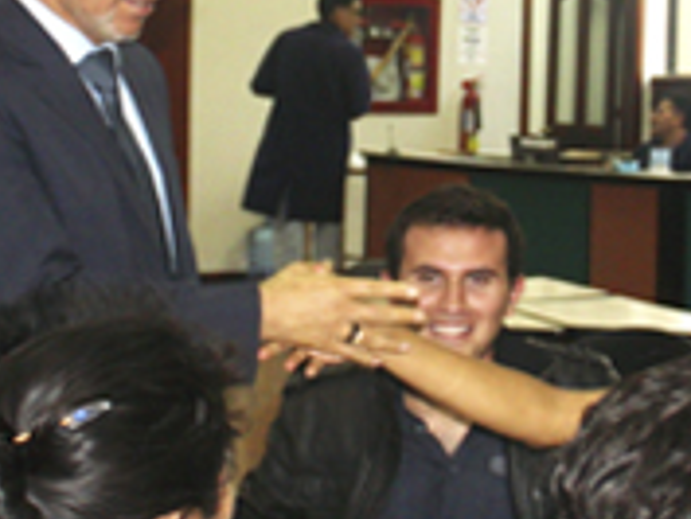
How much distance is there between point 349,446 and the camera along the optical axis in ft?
9.64

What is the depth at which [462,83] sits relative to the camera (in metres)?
15.0

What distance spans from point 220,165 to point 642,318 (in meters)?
8.11

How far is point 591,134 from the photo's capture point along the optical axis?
14.8 m

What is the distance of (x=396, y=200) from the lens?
12.6 meters

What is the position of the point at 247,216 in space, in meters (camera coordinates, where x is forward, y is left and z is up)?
(14.15, 0.64, 0.29)

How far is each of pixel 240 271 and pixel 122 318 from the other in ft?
40.2

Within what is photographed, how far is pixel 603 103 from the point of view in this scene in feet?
49.0

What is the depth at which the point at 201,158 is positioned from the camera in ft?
46.5

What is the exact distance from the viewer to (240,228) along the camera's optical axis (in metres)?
14.2

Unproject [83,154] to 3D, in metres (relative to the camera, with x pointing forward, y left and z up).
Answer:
(2.78, 0.34, 0.14)

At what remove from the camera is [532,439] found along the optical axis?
277cm

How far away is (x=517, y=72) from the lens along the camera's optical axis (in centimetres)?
1521

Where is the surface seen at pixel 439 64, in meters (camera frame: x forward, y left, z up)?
(14.86, -0.67, 1.39)
